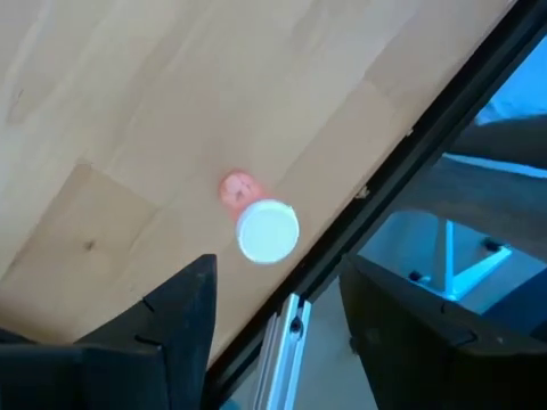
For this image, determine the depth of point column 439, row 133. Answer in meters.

0.239

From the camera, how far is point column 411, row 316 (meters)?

0.069

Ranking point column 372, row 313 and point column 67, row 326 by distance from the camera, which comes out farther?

point column 67, row 326

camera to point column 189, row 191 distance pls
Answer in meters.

0.205

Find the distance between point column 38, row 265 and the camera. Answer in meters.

0.192

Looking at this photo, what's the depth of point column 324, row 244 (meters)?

0.249

